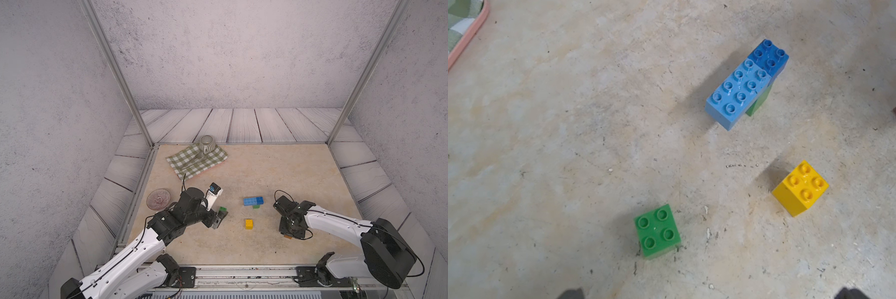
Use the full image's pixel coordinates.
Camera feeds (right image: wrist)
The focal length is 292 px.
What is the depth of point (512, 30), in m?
0.350
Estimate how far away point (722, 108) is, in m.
0.268
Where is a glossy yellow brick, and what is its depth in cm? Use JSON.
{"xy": [801, 188], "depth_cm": 26.3}
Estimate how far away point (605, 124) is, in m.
0.312
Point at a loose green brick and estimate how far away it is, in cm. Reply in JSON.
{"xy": [657, 231], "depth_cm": 23.8}
